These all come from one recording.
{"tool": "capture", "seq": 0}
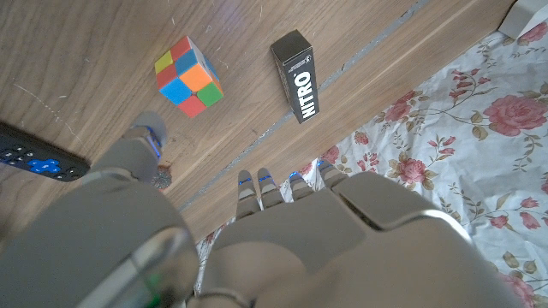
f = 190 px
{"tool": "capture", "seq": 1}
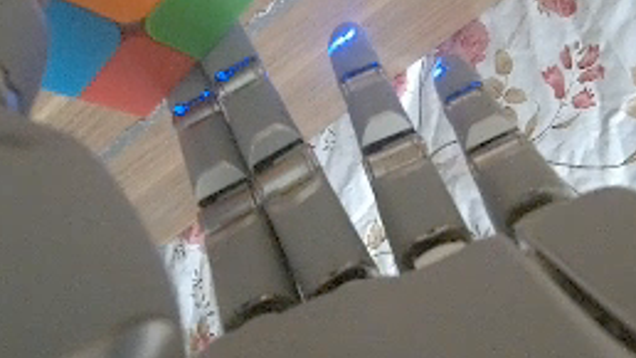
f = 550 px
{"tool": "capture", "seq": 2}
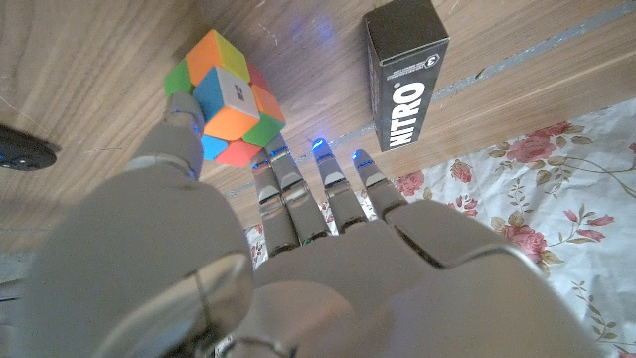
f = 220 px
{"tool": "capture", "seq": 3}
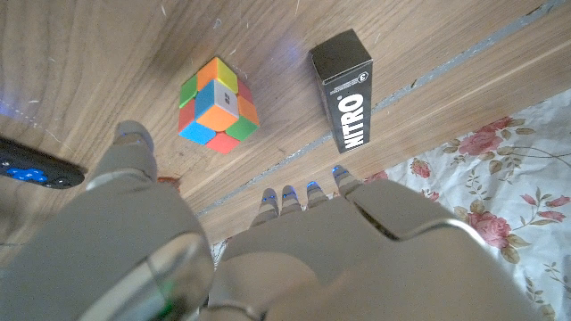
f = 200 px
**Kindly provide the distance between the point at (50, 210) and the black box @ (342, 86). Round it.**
That's roughly 48 centimeters.

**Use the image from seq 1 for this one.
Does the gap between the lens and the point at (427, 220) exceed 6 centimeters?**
yes

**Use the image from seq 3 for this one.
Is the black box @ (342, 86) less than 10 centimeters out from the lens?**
no

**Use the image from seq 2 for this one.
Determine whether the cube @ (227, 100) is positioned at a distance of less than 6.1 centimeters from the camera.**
no

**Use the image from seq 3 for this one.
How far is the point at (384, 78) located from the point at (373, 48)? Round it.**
Around 5 centimeters.

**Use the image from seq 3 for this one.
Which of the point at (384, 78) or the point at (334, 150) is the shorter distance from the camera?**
The point at (384, 78) is nearer the lens.

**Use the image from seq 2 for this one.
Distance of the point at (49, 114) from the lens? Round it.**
Around 19 centimeters.

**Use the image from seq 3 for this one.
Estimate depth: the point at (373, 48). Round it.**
Close to 20 centimeters.

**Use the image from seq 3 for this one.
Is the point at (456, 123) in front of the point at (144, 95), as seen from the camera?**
no

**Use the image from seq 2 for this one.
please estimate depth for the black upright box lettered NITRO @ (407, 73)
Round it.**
Somewhere near 15 centimeters.

